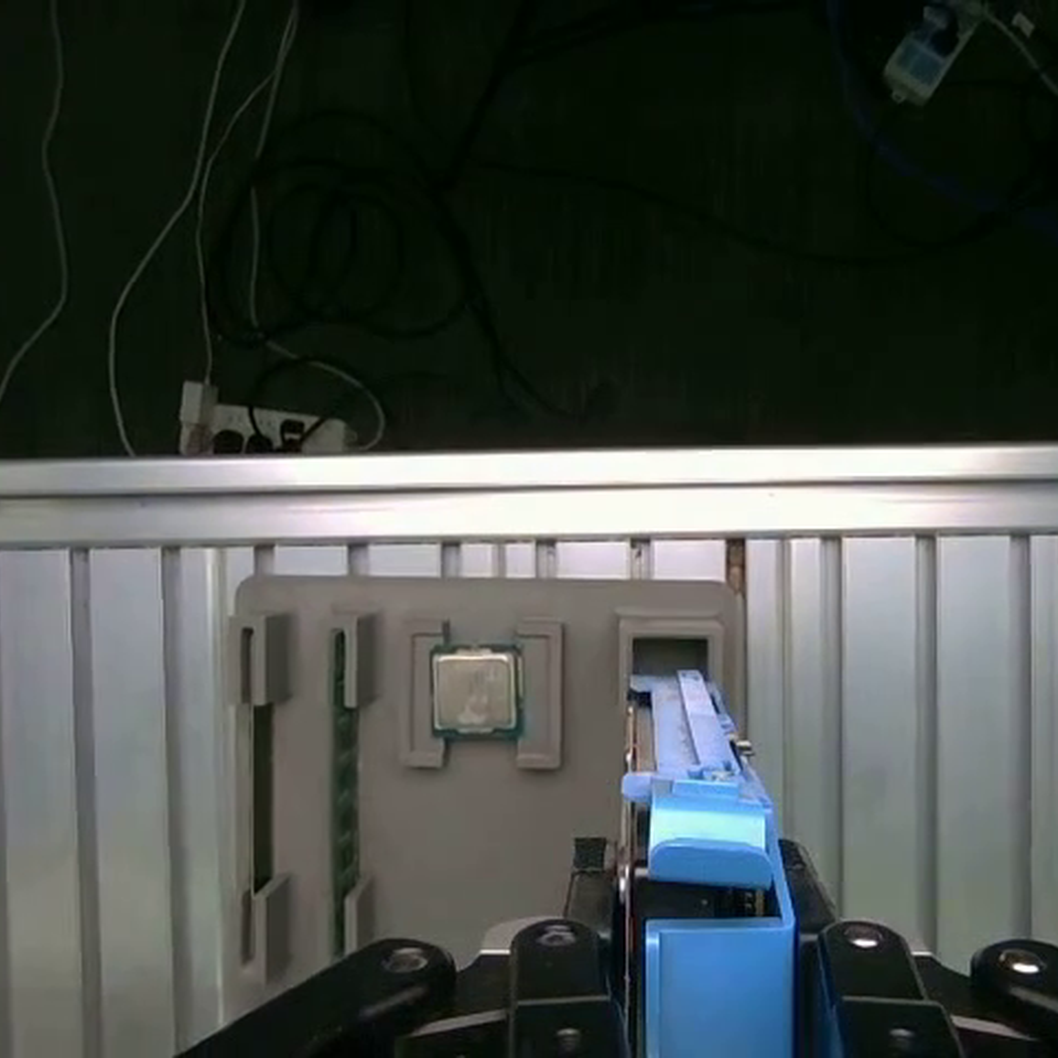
Q1. Find which of the disk at pixel column 702, row 827 and the processor chip at pixel column 477, row 695 lies farther from the camera.
A1. The processor chip

Q2. The processor chip at pixel column 477, row 695 — how wide is it in reality?
A2. Approximately 1.4 inches

Q3. depth of the grey holder tray at pixel column 380, row 884
A3. Approximately 14.2 inches

